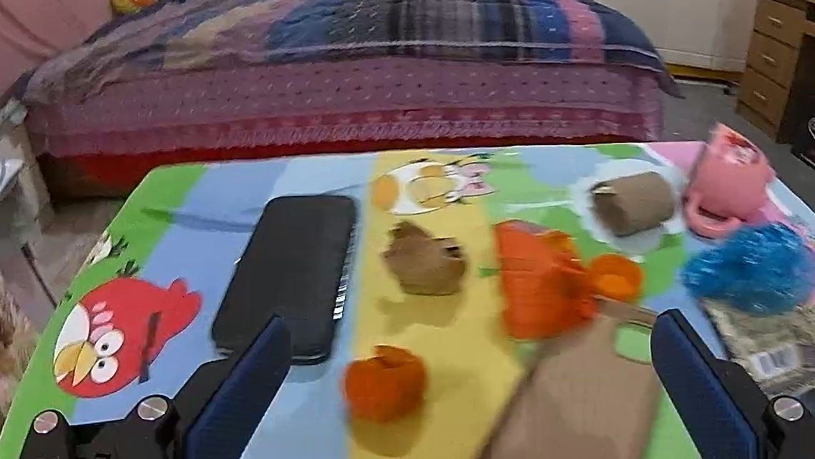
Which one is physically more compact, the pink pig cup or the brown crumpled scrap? the brown crumpled scrap
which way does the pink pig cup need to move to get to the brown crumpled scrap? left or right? left
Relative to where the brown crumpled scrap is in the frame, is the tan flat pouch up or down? down
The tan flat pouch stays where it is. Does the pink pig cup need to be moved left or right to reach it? left
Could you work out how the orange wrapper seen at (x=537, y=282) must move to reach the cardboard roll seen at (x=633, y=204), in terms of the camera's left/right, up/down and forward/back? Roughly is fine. right by 9 cm / up by 4 cm / forward by 8 cm
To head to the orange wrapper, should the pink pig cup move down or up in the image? down
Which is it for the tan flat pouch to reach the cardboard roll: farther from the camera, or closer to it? farther
